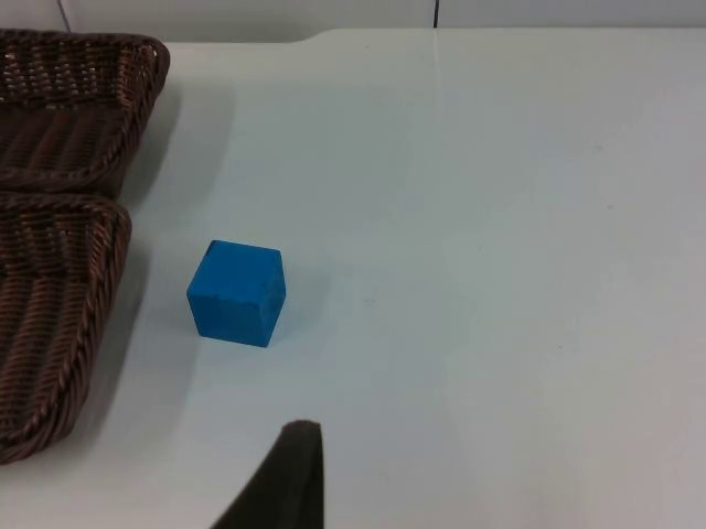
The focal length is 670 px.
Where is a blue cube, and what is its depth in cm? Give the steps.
Location: (236, 292)
Endpoints: (228, 339), (244, 245)
Span in the image = sqrt((244 - 228)^2 + (339 - 245)^2) = 95 px
Physical span ≈ 6.7 cm
Distance from the camera = focal length * physical span / span in the image = 670 * 6.7 / 95 = 47.3 cm
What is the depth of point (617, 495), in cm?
39.8
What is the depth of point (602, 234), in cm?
53.4
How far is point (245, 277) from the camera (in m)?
0.445
